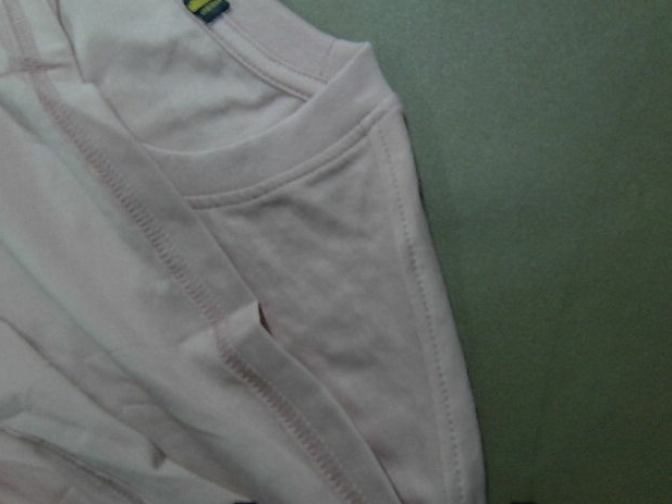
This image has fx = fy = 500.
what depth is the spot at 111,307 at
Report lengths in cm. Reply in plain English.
Seen from the camera, the spot at 111,307 lies at a depth of 18.1 centimeters.
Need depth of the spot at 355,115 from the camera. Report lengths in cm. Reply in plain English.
In this image, the depth of the spot at 355,115 is roughly 16.3 centimeters.
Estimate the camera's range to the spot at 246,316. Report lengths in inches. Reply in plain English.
The spot at 246,316 appears at a camera distance of 6.6 inches.
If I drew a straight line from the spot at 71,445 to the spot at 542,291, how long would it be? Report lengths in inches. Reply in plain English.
The segment joining the spot at 71,445 and the spot at 542,291 has a length of 6.7 inches.
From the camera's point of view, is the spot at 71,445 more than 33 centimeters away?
nope
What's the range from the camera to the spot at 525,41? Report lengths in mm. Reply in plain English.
In camera coordinates, the spot at 525,41 has a depth of 150 millimeters.
